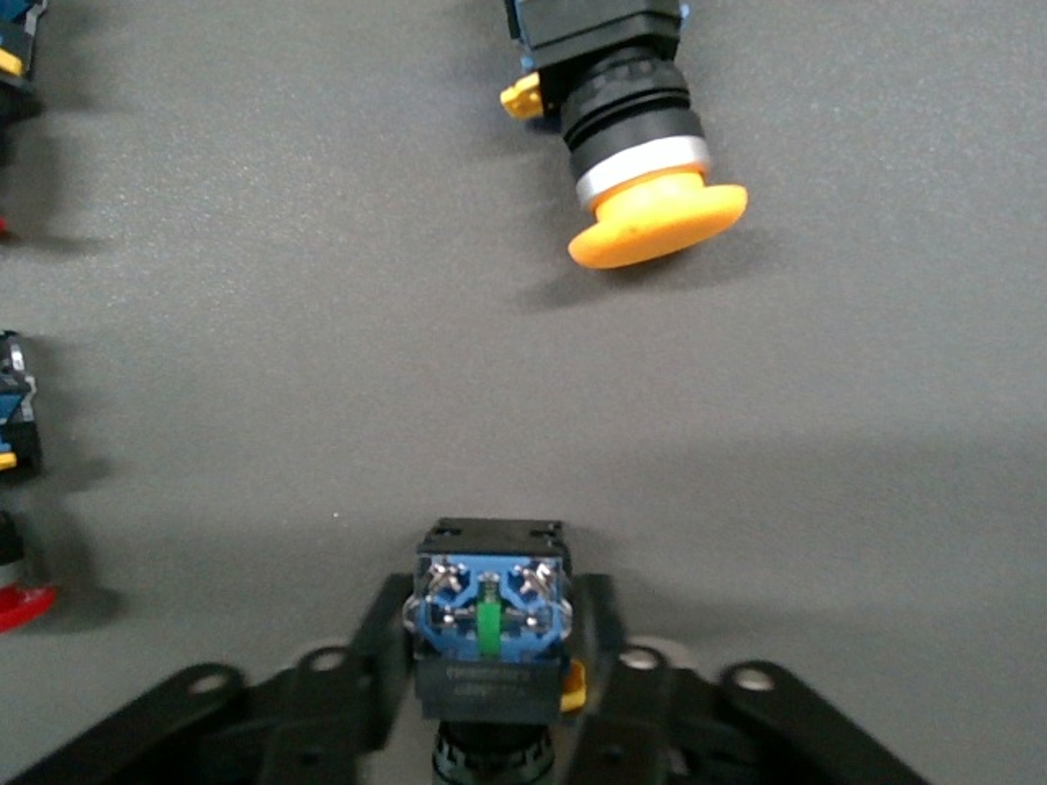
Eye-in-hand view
(1) How far into the scene is the yellow-capped button located at (660, 213), counting from the camera? Measure in centimeters.
Solution: About 12.8cm
